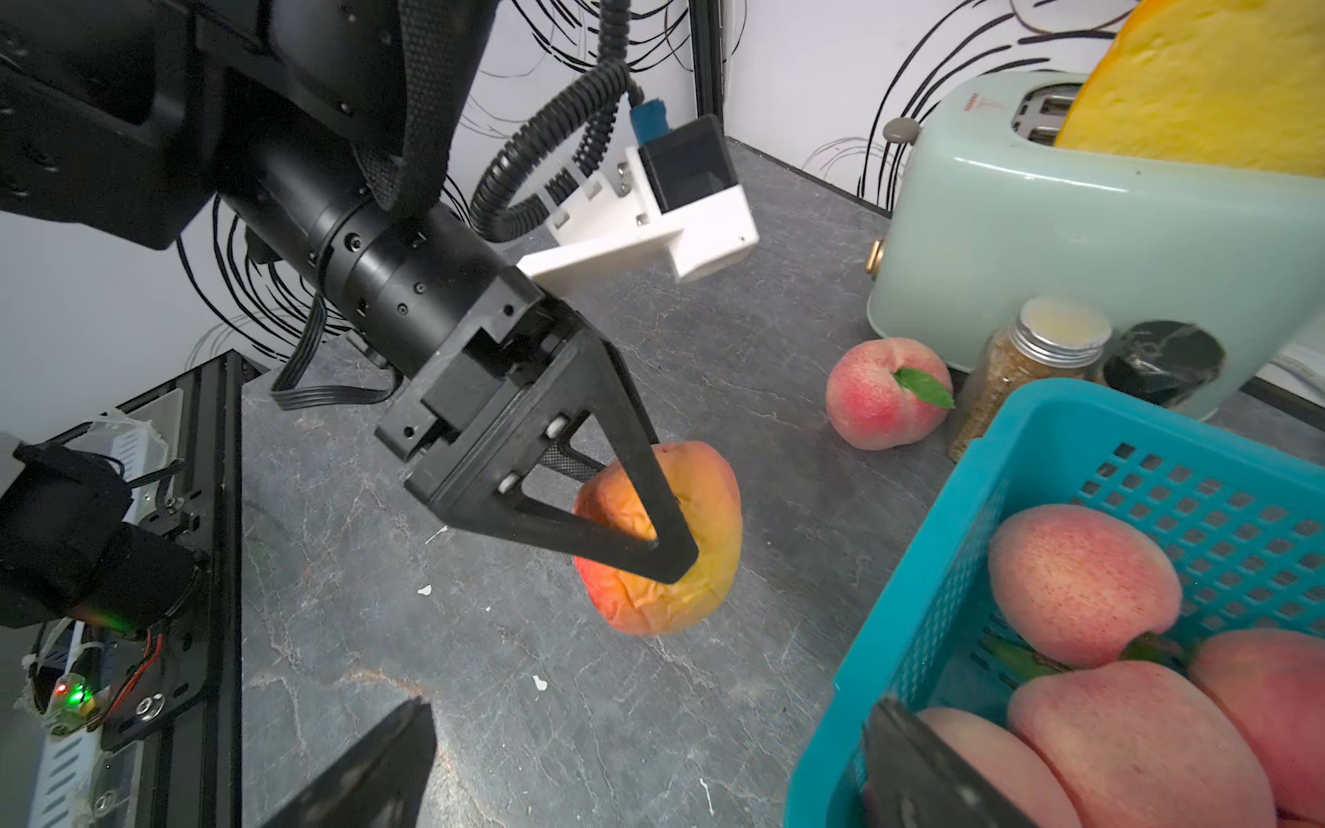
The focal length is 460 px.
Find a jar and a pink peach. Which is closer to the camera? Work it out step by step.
Jar: pixel (1056, 337), depth ≈ 24.9 cm
Pink peach: pixel (876, 412), depth ≈ 30.7 cm
Comparison: 24.9 < 30.7
Answer: jar
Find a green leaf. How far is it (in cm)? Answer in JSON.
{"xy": [918, 381], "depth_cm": 30.5}
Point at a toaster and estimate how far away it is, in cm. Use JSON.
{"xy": [1018, 219], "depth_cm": 27.8}
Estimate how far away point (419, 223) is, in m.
0.157
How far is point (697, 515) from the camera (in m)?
0.165
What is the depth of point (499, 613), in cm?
33.1
